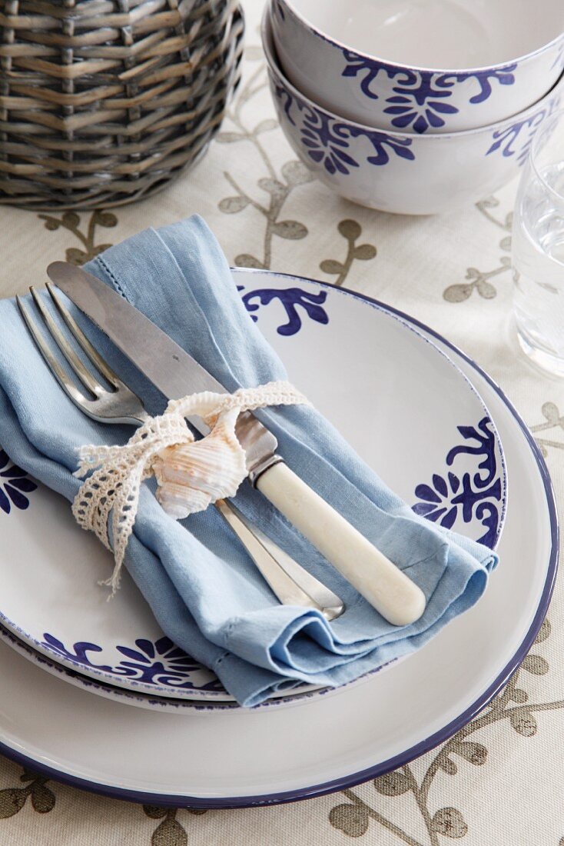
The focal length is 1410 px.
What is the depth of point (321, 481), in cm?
56.9
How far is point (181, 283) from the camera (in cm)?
62.4
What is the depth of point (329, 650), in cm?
50.4
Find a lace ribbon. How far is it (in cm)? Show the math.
Pixel: (169, 463)
Edge pixels: (79, 524), (289, 383)
Span in pixels = sqrt((289 - 79)^2 + (524 - 383)^2) = 253 px
True span ≈ 9.8 cm
Distance from the camera = focal length * true span / span in pixels = 1410 * 9.8 / 253 = 54.6 cm
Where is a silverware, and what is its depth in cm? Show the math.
Pixel: (253, 441)
Edge pixels: (60, 261), (418, 617)
Span in pixels = sqrt((418 - 60)^2 + (617 - 261)^2) = 505 px
True span ≈ 20.0 cm
Distance from the camera = focal length * true span / span in pixels = 1410 * 20.0 / 505 = 55.8 cm
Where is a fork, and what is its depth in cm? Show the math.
Pixel: (135, 414)
Edge pixels: (16, 298), (330, 617)
Span in pixels = sqrt((330 - 16)^2 + (617 - 298)^2) = 448 px
True span ≈ 18.0 cm
Distance from the camera = focal length * true span / span in pixels = 1410 * 18.0 / 448 = 56.7 cm
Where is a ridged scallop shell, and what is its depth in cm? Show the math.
Pixel: (200, 472)
Edge pixels: (159, 501), (238, 442)
Span in pixels = sqrt((238 - 159)^2 + (501 - 442)^2) = 99 px
True span ≈ 3.8 cm
Distance from the camera = focal length * true span / span in pixels = 1410 * 3.8 / 99 = 54.1 cm
